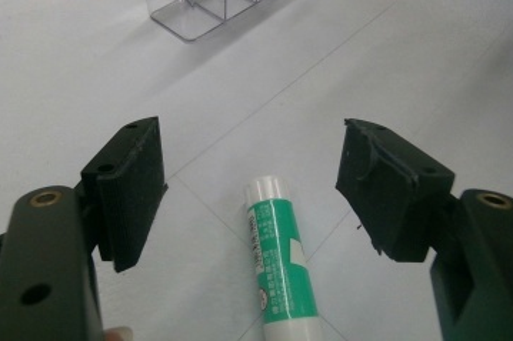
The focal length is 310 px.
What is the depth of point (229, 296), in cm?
15.8
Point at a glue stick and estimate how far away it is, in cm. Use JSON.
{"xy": [290, 320], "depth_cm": 13.1}
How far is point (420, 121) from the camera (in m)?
0.22
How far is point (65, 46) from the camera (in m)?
0.26
